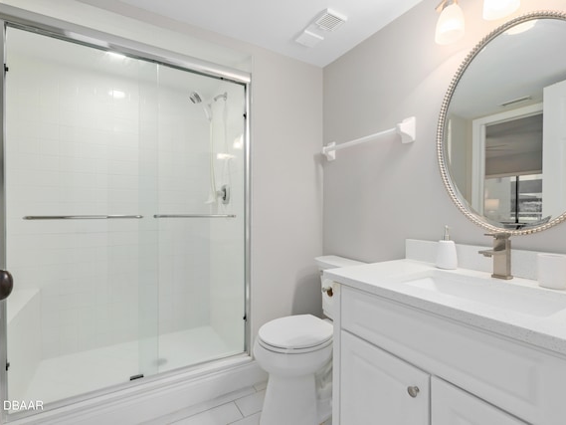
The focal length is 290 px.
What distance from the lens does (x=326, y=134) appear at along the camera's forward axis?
2102mm

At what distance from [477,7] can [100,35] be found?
179cm

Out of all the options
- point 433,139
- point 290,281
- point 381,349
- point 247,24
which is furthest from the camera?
point 290,281

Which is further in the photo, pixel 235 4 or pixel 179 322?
pixel 179 322

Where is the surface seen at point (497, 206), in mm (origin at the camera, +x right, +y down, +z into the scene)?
(869, -24, 1176)

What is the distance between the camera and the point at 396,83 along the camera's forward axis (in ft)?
5.15

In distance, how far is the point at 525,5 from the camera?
110cm

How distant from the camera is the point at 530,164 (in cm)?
109

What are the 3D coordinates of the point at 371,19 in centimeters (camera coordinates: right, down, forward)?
(49, -106, 159)

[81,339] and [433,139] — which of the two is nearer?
[433,139]

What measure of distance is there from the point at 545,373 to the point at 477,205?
778 mm

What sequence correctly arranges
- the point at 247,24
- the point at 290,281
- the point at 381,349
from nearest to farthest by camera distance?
the point at 381,349 < the point at 247,24 < the point at 290,281

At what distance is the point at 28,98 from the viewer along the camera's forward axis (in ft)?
5.34

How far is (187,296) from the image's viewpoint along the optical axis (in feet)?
7.17

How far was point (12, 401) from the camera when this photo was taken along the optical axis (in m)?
1.35

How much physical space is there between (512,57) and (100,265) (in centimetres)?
250

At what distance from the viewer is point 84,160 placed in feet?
6.21

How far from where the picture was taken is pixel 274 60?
1935 millimetres

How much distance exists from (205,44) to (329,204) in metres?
1.29

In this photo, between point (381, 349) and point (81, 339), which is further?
point (81, 339)

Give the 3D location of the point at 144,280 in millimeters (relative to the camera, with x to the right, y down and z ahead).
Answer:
(-927, 454, 1933)

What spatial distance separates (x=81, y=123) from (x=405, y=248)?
214 cm

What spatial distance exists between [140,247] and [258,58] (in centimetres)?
146
